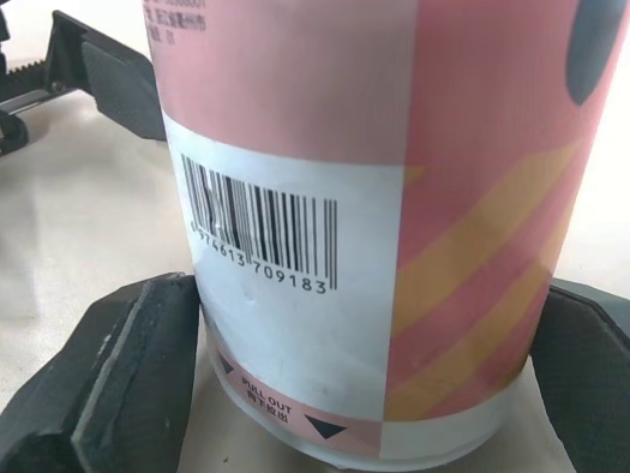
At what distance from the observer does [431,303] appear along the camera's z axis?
0.198ft

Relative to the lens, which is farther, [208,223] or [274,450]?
[274,450]

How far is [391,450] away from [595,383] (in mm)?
32

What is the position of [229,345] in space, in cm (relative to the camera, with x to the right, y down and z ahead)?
(-1.4, 1.8, 7.7)

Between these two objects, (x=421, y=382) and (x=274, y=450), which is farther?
(x=274, y=450)

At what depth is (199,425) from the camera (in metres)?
0.092

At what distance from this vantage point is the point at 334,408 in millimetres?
70

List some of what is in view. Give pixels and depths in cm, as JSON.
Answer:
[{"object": "tube", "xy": [406, 143], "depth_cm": 5.1}]

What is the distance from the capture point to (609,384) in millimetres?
68

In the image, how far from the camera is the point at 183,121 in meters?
0.061

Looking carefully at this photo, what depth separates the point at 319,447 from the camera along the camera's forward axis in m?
0.076

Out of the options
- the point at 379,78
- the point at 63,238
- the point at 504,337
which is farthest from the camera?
the point at 63,238

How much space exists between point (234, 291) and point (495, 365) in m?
0.040

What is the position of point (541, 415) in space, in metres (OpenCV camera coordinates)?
(0.043, 0.034, 0.090)

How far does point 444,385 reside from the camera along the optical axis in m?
0.068

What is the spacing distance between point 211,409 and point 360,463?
0.109ft

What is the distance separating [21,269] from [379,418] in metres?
0.106

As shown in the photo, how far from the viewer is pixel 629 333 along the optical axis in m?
0.067
